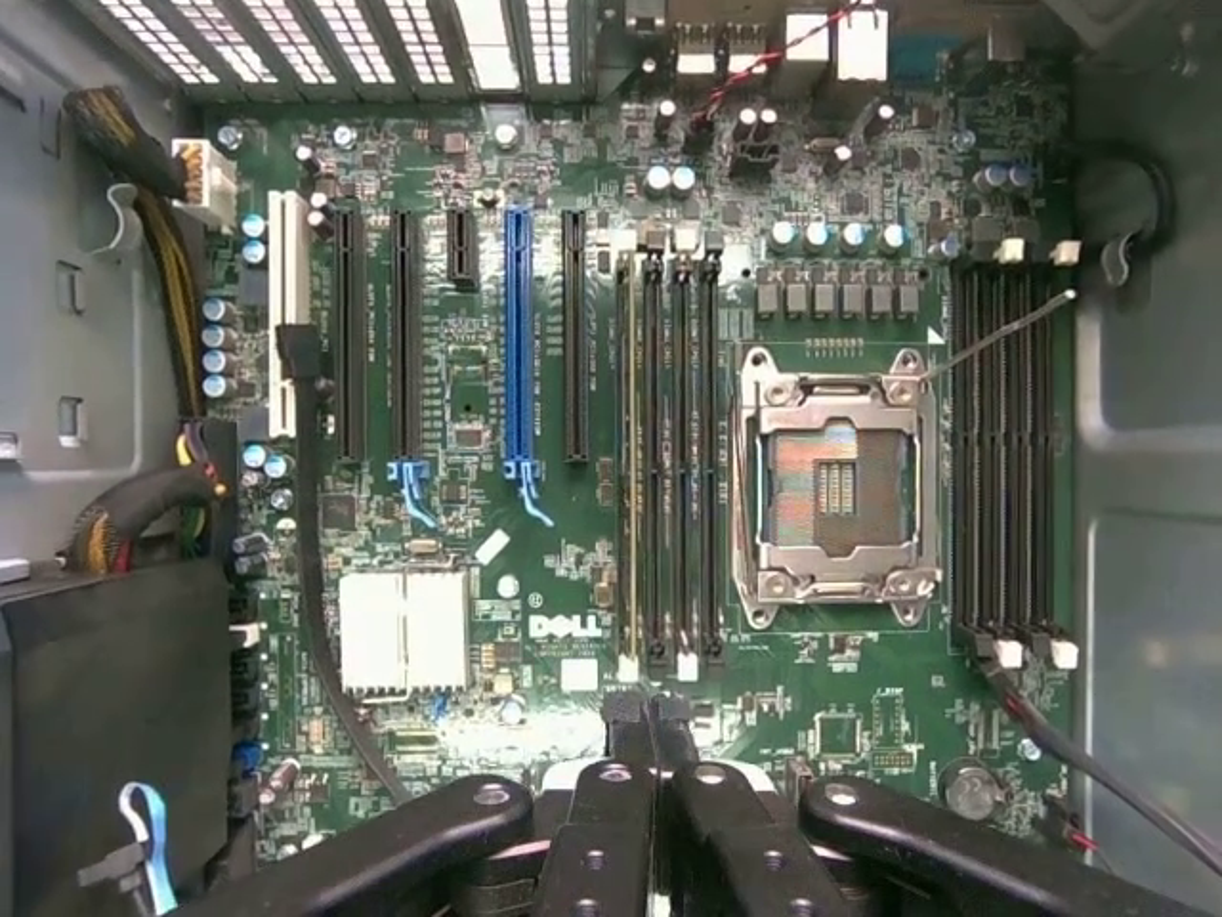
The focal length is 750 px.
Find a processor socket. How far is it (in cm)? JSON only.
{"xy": [833, 495], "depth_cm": 27.6}
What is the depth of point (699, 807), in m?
0.10
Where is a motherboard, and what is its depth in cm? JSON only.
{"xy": [652, 444], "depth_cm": 27.5}
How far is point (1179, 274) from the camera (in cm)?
23.7
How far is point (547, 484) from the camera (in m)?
0.28
